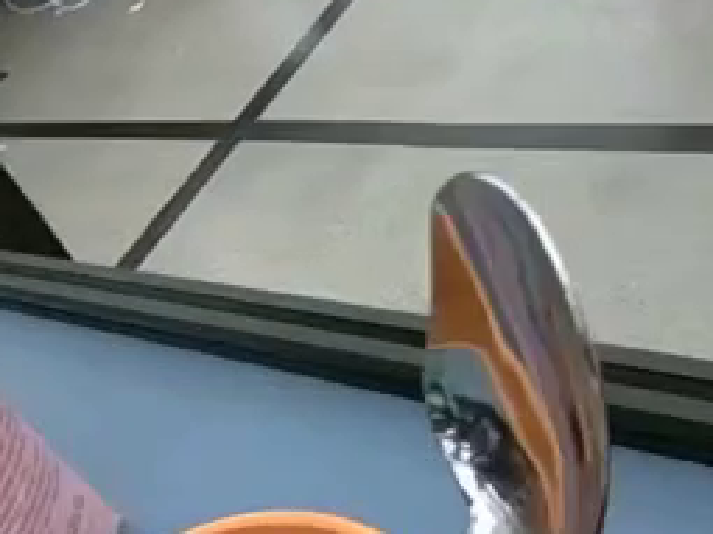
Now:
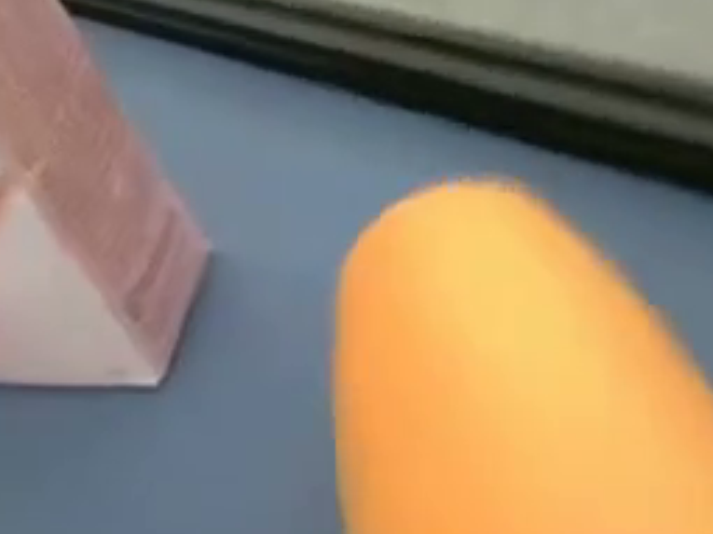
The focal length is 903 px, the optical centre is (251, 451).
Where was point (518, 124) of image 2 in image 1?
[381, 377]
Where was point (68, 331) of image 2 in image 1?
out of view
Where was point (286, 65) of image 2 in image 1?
[175, 339]
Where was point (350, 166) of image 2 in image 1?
[241, 427]
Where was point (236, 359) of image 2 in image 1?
out of view
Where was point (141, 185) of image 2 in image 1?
[44, 484]
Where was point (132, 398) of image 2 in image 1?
out of view
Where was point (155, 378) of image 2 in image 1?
out of view
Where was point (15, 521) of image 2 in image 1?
out of view
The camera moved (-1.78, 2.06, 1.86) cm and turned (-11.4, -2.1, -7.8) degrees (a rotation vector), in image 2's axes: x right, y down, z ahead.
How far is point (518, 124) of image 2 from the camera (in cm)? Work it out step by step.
Match in image 1: (381, 377)
Lens distortion: small
Without the rotation = (381, 377) rotated by (11.4, 2.1, 7.8) degrees = (442, 212)
Disparity in y = 212 - 124 = 88 px
Pixels from centre = 212 - 451 = -239 px
Depth = (focal length * move down - pixels from centre * move ahead) / disparity = (903 * 2.06 - (-239) * 1.86) / 88 = (1860.18 - (-444.54)) / 88 = 2304.72 / 88 = 26.2 cm
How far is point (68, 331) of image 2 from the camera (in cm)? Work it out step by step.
Match in image 1: out of view, so can't triangulate
Estimated depth ≈ 24.6 cm
